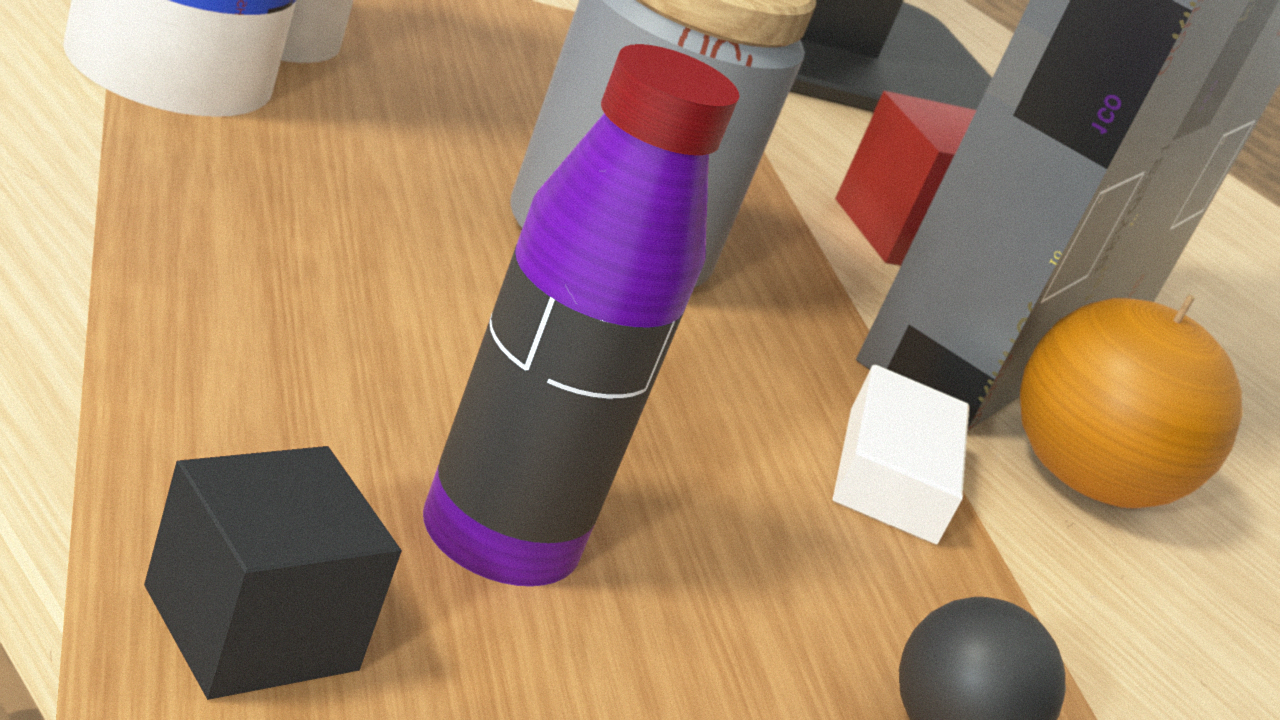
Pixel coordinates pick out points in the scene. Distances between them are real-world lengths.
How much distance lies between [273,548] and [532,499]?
0.276 ft

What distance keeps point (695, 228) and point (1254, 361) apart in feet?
1.444

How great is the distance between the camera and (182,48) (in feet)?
1.953

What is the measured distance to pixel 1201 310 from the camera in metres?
0.795

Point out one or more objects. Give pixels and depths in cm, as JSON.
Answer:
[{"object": "block", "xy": [904, 455], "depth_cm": 53.8}, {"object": "bottle", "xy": [582, 324], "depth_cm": 41.1}]

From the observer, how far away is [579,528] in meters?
0.450

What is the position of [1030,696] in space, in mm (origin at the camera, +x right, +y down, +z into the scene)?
(97, 84, 430)

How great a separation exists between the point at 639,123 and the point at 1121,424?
24.3 cm

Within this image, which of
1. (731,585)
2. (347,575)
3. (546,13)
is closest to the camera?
(347,575)

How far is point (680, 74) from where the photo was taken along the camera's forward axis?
1.321ft

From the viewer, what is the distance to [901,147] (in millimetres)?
713

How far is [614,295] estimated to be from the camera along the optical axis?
407mm

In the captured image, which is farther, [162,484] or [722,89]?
[162,484]

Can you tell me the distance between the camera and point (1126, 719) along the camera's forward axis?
0.497 m

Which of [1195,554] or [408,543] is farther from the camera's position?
[1195,554]

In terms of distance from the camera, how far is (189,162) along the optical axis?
0.581m

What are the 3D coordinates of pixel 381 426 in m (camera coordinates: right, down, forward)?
(-0.074, 0.019, 0.491)

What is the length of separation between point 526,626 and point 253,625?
0.086 metres
